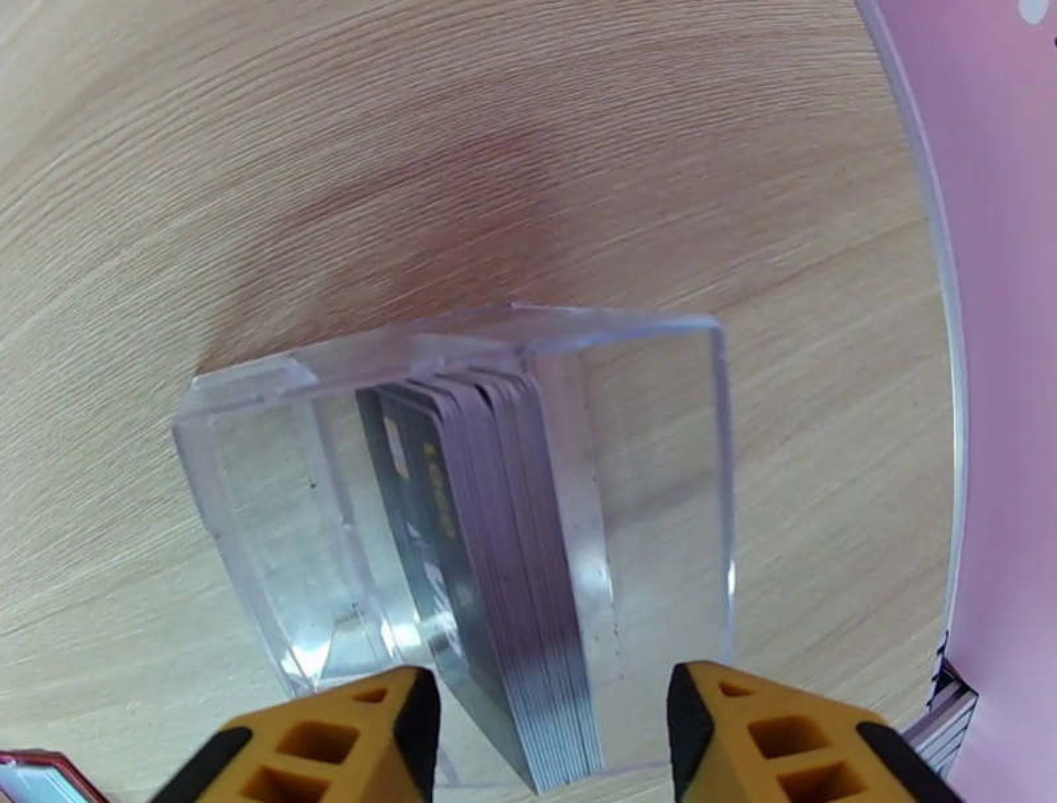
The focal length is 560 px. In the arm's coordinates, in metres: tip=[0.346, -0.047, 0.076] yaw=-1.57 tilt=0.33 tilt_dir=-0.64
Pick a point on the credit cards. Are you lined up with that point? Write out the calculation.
Credit cards: pixel (489, 556)
Going straight down, the gripper lands at: (558, 688)
Offset right in the picture ≈ -0.010 m
Offset up in the picture ≈ 0.028 m
Picture right, in the arm's axes = (cos(yaw), sin(yaw)) = (cos(-1.57), sin(-1.57)) = (0.001, -1.000)
Picture up, in the arm's axes = (-sin(yaw), cos(yaw)) = (1.000, 0.001)
Move = offset right · picture right + offset up · picture up = -0.010 · (0.001, -1.000) + 0.028 · (1.000, 0.001) = (0.028, 0.010) m
Goal = tip + move = (0.346, -0.047) + (0.028, 0.010) = (0.374, -0.037) m
Distance to move = √(0.028² + 0.010²) = 0.030 m
Lined up (within 0.02 m)? 0.030 ≥ 0.02, so no
